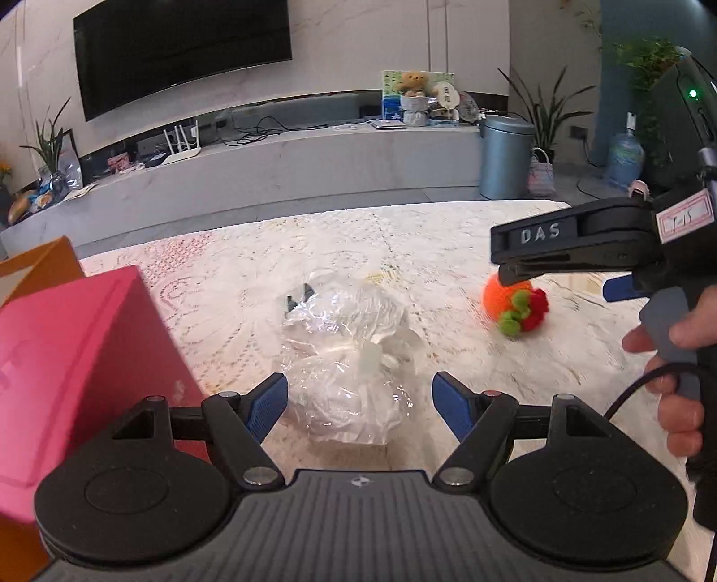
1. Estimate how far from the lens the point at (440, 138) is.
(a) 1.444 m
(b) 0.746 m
(a) 1.444 m
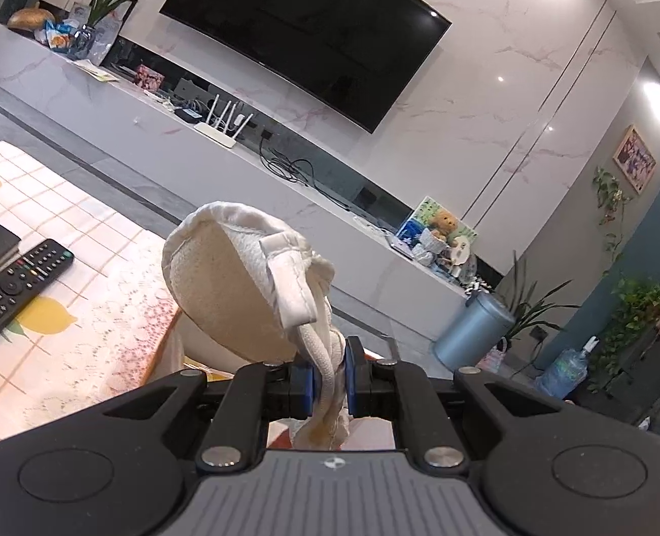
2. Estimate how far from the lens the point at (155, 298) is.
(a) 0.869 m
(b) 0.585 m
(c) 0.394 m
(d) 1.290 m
(c) 0.394 m
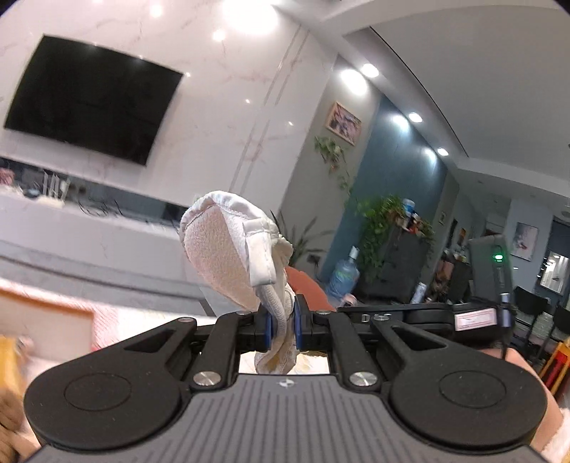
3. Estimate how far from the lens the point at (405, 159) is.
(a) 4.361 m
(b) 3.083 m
(b) 3.083 m
